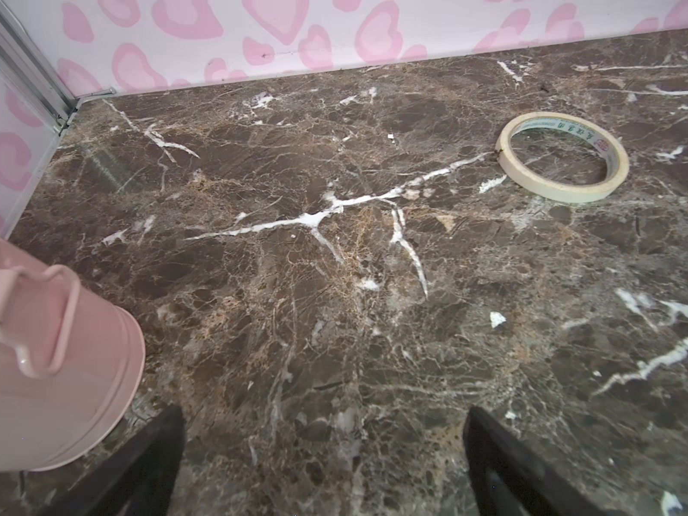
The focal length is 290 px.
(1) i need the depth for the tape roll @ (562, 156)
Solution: roughly 26.1 centimetres
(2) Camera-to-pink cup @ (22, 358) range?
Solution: roughly 10.0 centimetres
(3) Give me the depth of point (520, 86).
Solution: roughly 31.0 centimetres
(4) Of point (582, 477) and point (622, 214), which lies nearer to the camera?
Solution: point (582, 477)
